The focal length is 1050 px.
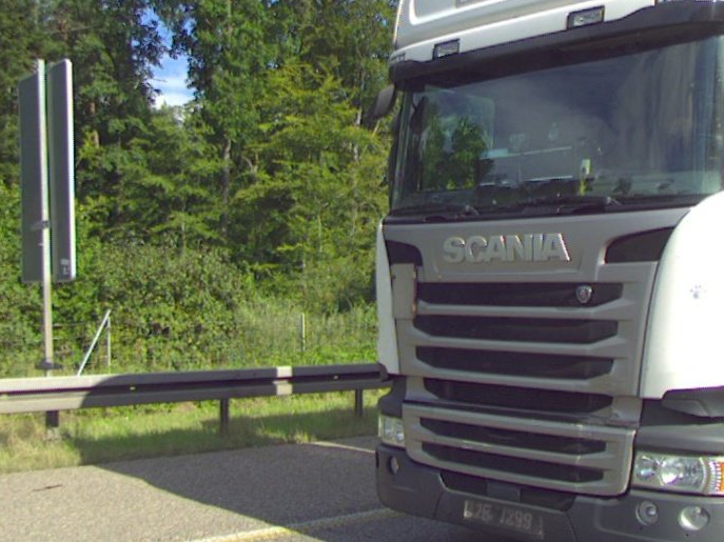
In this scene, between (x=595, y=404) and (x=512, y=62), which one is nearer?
(x=595, y=404)

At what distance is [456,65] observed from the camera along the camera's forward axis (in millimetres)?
5868

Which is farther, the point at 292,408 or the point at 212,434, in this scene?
the point at 292,408

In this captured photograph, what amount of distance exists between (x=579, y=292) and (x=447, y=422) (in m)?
1.10

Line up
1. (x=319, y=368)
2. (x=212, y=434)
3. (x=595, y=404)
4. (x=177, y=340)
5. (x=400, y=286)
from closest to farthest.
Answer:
(x=595, y=404) < (x=400, y=286) < (x=212, y=434) < (x=319, y=368) < (x=177, y=340)

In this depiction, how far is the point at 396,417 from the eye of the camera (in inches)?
244

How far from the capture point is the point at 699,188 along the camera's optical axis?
4857 millimetres

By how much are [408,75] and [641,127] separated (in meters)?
2.07

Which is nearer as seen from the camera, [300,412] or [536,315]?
[536,315]

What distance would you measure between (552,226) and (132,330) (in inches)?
485

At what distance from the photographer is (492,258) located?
553 centimetres

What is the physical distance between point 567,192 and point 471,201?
24.7 inches

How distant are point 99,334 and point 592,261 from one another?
12369 mm

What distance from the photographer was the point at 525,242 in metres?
5.43

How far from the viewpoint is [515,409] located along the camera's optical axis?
17.9ft

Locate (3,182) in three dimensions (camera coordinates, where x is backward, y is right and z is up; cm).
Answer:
(-6031, -2091, 497)

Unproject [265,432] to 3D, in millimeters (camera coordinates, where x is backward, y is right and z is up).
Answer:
(-11339, -1059, -1693)

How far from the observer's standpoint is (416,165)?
627cm

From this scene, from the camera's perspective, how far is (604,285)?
5.11 meters

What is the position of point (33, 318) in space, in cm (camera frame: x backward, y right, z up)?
(-2091, -667, -92)

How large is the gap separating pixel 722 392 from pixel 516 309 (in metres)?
1.10

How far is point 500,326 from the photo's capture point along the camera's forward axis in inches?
222

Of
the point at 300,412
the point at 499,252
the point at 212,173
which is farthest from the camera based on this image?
the point at 212,173
